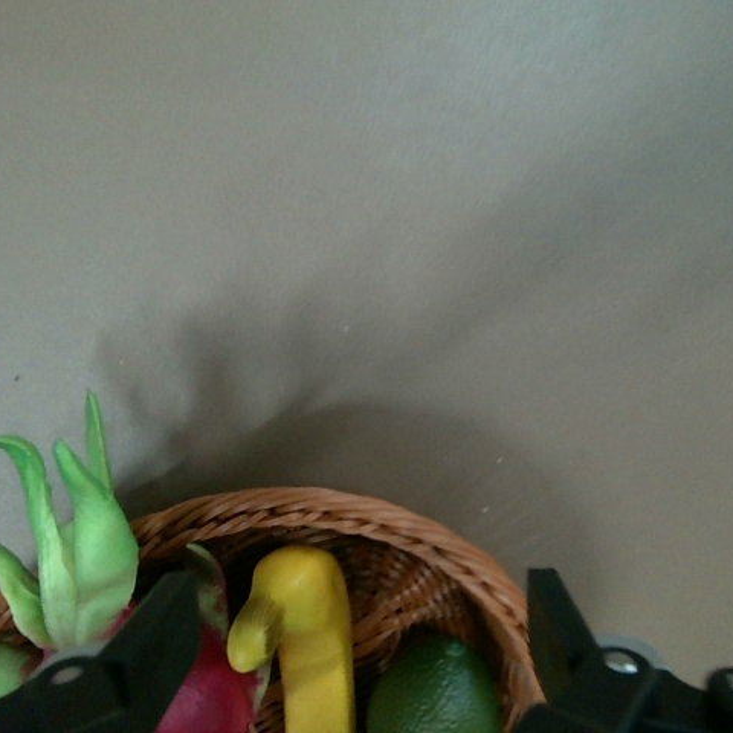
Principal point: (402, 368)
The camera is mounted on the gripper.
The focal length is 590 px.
Find the displacement vector from the gripper fingertips to the banana, in centimeters, with components along the camera axes, x right, y down, z forward.
=> (-3.1, 3.8, 6.9)
